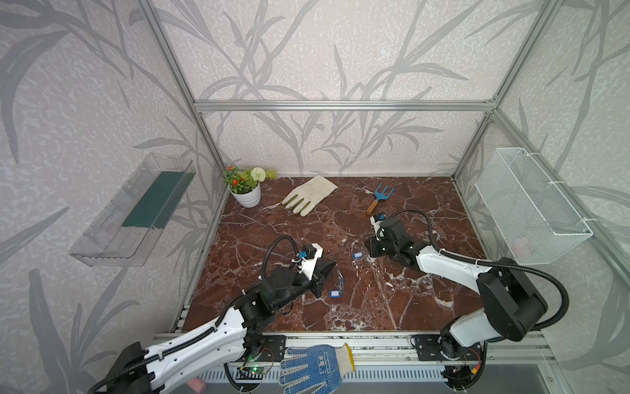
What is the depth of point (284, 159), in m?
1.205
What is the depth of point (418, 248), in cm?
65.5
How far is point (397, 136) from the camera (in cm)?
112.0
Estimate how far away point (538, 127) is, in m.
0.798
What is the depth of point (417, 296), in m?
0.858
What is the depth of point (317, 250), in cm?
62.8
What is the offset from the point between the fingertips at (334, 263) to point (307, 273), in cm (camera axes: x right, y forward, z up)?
-7.5, -7.0, -1.0
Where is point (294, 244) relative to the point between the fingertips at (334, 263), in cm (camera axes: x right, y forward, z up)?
-10.4, -11.2, 7.8
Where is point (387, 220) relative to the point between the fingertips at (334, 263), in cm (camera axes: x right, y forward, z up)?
16.4, 2.5, 12.5
